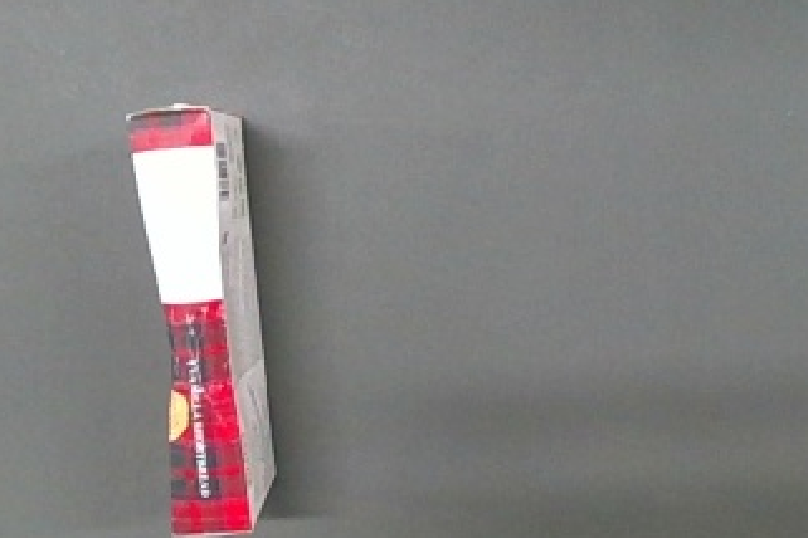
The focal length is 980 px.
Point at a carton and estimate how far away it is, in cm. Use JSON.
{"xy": [202, 323], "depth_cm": 46.9}
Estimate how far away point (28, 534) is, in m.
0.558
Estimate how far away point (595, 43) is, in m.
0.511
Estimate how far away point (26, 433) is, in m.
0.548
